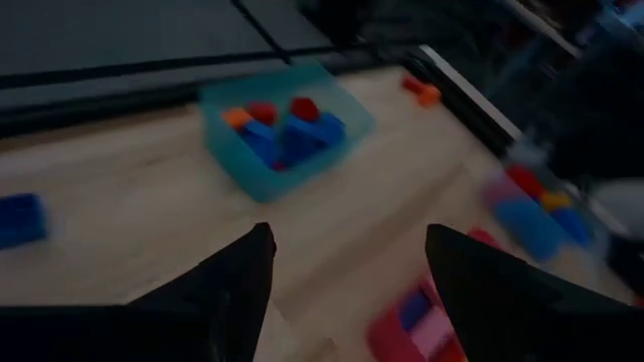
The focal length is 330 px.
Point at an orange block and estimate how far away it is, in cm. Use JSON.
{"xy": [235, 116], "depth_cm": 36.9}
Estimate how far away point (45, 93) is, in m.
1.266
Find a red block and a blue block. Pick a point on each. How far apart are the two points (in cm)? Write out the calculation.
Red block: at (305, 111), depth ≈ 43.6 cm
Blue block: at (23, 225), depth ≈ 23.8 cm
Difference in the image plane ≈ 23.5 cm
Depth difference = 43.6 - 23.8 = 19.8 cm
Distance = sqrt(difference in the image plane^2 + depth difference^2) = sqrt(23.5^2 + 19.8^2) = 30.7 cm
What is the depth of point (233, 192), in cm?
34.6
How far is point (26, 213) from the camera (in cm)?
24.1
